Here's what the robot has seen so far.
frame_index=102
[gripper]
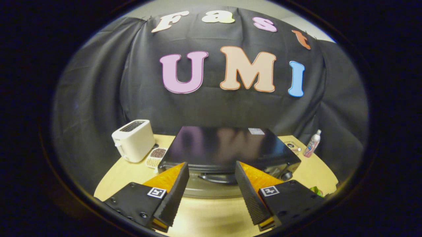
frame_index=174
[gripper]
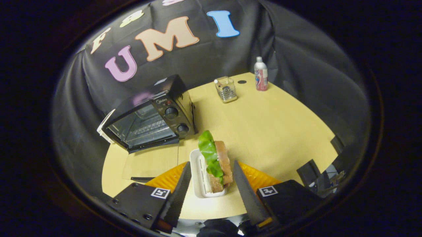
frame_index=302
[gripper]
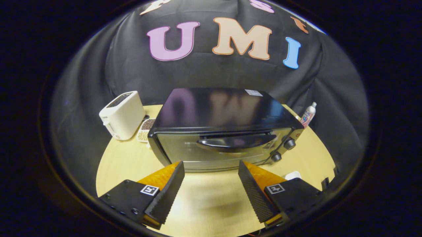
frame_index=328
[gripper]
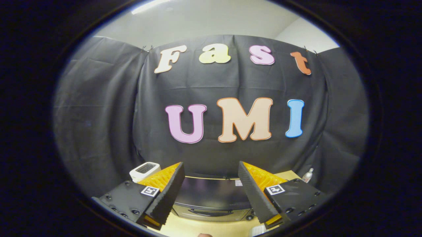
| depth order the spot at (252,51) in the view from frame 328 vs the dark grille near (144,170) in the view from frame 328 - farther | spot at (252,51) in the view from frame 328 |
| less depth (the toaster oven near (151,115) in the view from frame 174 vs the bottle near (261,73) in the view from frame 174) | bottle |
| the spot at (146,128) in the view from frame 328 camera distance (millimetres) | 786 |
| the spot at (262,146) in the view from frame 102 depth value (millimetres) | 256 |
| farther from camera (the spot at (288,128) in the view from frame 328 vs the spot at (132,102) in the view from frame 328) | spot at (132,102) in the view from frame 328 |
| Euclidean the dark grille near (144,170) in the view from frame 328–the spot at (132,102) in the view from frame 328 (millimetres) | 675 |
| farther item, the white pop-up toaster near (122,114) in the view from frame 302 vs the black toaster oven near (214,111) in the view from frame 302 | white pop-up toaster |
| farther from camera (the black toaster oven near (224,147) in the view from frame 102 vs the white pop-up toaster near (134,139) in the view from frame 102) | white pop-up toaster |
